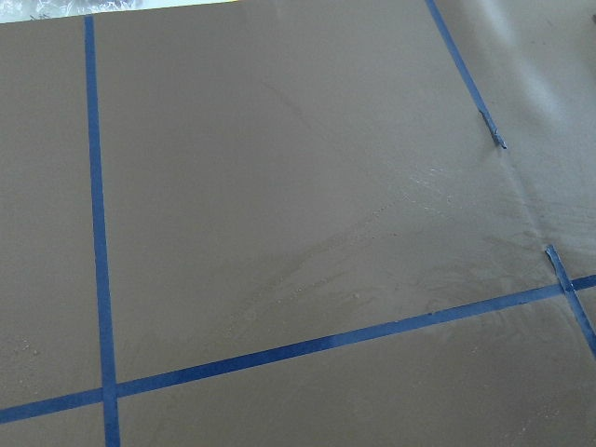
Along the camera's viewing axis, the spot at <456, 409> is 34.7 centimetres out.
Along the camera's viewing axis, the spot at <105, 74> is 44.9 centimetres out.
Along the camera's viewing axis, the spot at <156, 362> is 34.2 centimetres out.
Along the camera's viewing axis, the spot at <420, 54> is 49.7 centimetres out.
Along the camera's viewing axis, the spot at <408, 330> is 36.9 centimetres out.
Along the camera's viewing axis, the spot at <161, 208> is 39.5 centimetres out.
